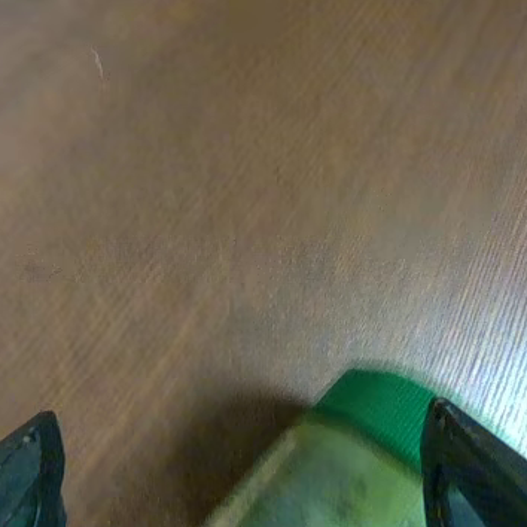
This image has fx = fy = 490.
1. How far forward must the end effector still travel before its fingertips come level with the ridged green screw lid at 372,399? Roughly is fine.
4 centimetres.
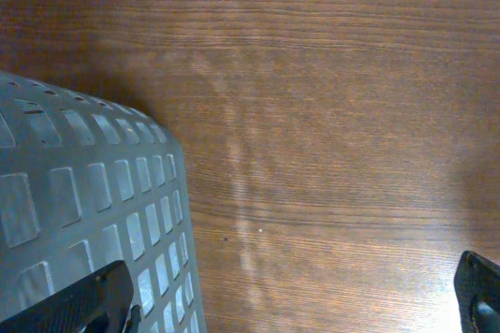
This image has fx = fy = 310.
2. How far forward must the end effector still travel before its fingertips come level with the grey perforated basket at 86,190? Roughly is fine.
6 centimetres.
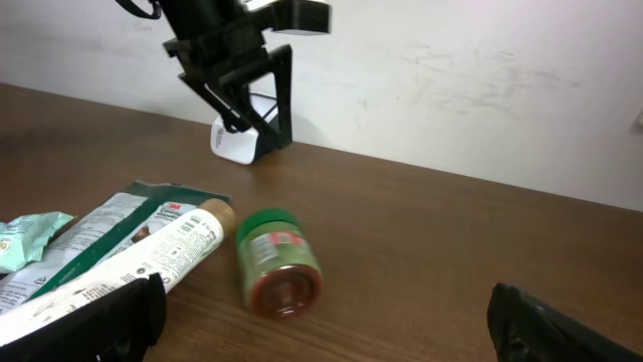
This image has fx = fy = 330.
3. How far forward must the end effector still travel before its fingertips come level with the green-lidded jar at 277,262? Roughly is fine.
14 centimetres.
